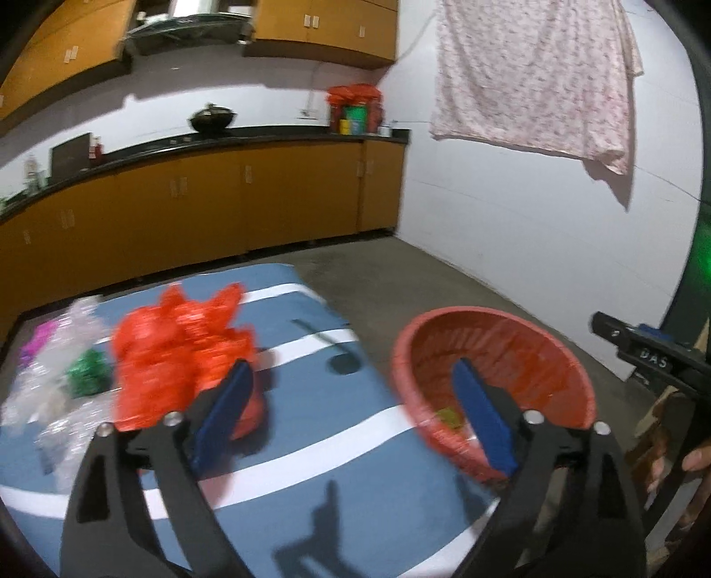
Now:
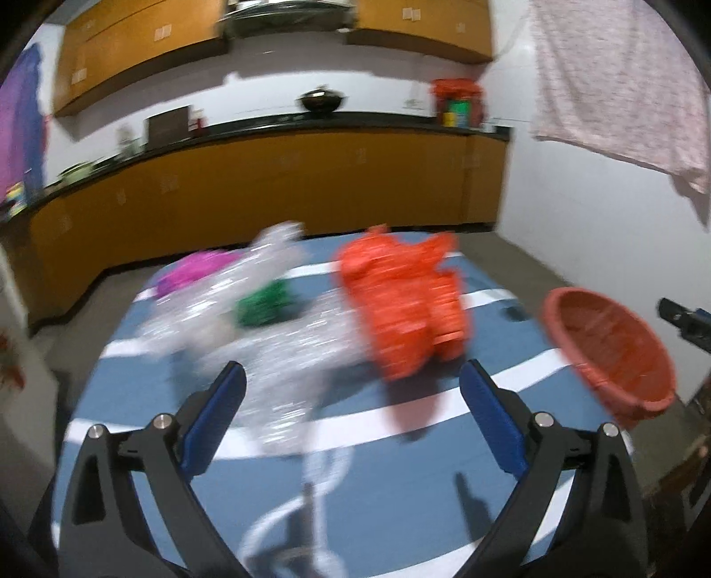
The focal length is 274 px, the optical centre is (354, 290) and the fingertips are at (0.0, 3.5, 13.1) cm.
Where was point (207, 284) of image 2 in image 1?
[37, 359]
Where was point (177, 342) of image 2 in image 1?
[25, 417]
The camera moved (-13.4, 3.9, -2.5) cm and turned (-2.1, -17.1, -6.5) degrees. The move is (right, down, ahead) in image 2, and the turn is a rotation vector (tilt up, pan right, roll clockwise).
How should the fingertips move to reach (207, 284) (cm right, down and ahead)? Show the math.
Match in image 1: (37, 359)
Lens distortion: too large to triangulate
Estimated depth ~ 24.4 cm
Right of the camera ~ -14.6 cm
Down from the camera ~ -0.7 cm
From the fingertips = (right, down, depth) - fingertips = (-14.6, -0.7, 24.4) - (0.0, 3.5, 13.1) = (-14.6, -4.2, 11.3) cm
Is that point where the fingertips would close? no
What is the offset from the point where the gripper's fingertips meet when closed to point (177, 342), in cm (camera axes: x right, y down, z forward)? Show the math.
Match in image 1: (25, 417)
Lens distortion: too large to triangulate
Estimated depth ~ 19.7 cm
Right of the camera ~ -15.2 cm
Down from the camera ~ 4.5 cm
From the fingertips = (right, down, depth) - fingertips = (-15.2, 4.5, 19.7) - (0.0, 3.5, 13.1) = (-15.2, 1.0, 6.6) cm
Is that point where the fingertips would close? no
